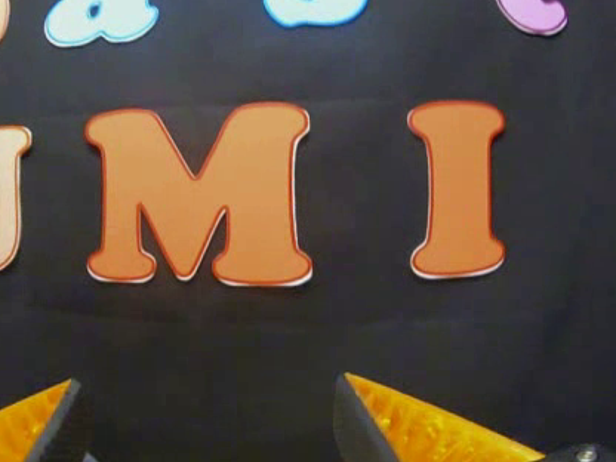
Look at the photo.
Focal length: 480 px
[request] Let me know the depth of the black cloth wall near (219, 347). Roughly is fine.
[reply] 72 centimetres.
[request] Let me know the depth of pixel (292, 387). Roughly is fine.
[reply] 71 centimetres.
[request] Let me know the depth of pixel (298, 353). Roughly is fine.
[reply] 71 centimetres.
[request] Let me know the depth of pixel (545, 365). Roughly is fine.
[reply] 70 centimetres.
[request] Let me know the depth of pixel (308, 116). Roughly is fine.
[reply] 72 centimetres.
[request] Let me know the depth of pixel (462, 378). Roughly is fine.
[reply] 70 centimetres.
